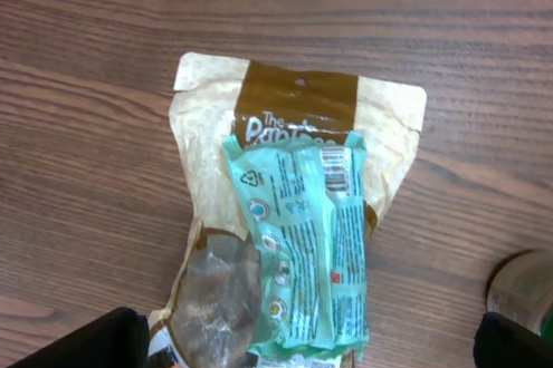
Input: Sorting by position in the frame with the lowest in the image listed first, which of the brown snack pack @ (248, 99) or the pale green pouch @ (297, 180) comes first?
Output: the pale green pouch
Input: If a horizontal line swept up the image from its bottom edge, which would it touch first, the brown snack pack or the pale green pouch?
Output: the pale green pouch
